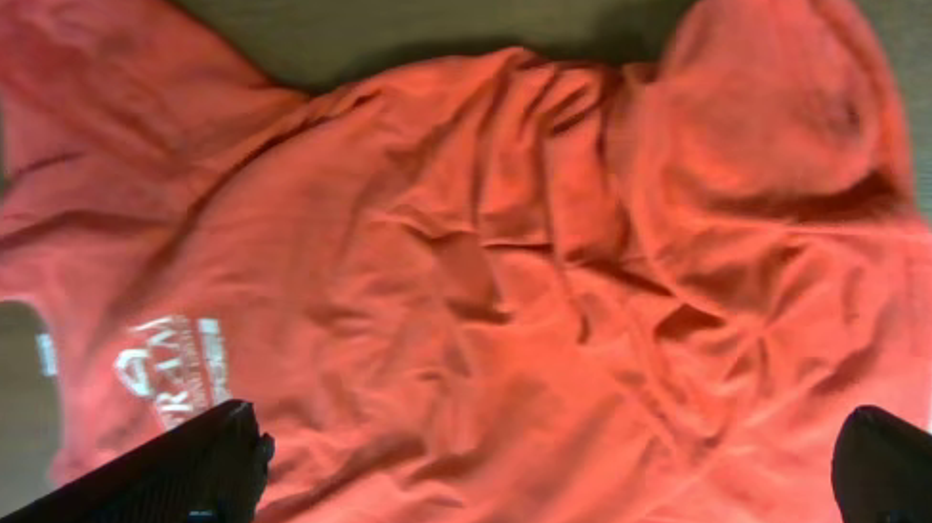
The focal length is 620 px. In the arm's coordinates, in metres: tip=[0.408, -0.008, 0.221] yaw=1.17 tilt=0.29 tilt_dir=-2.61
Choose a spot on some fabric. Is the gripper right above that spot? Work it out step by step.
Fabric: pixel (550, 279)
Spot straight below the gripper: (653, 180)
Offset right in the picture ≈ -0.051 m
Offset up in the picture ≈ -0.057 m
Picture right, in the arm's axes = (cos(yaw), sin(yaw)) = (cos(1.17), sin(1.17)) = (0.390, 0.921)
Picture up, in the arm's axes = (-sin(yaw), cos(yaw)) = (-0.921, 0.390)
Move = offset right × picture right + offset up × picture up = -0.051 × (0.390, 0.921) + (-0.057) × (-0.921, 0.390) = (0.033, -0.069) m
Target = tip + move = (0.408, -0.008) + (0.033, -0.069) = (0.441, -0.077) m
Length of the move = √(0.033² + (-0.069)²) = 0.076 m
Lined up (within 0.02 m)? 0.076 ≥ 0.02, so no
